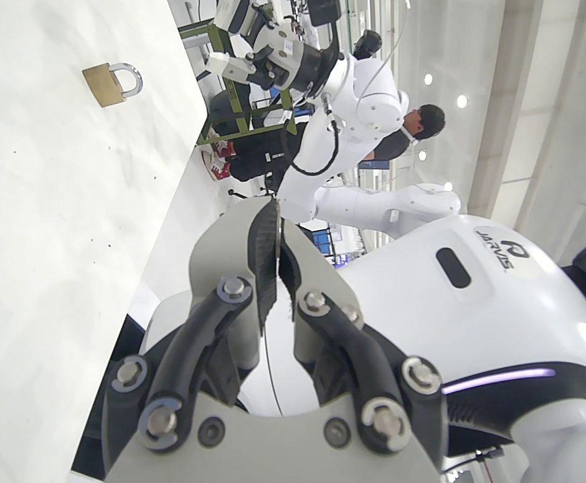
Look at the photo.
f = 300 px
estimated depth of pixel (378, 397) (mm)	66
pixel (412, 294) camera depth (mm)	398
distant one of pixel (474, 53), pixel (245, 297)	pixel (474, 53)
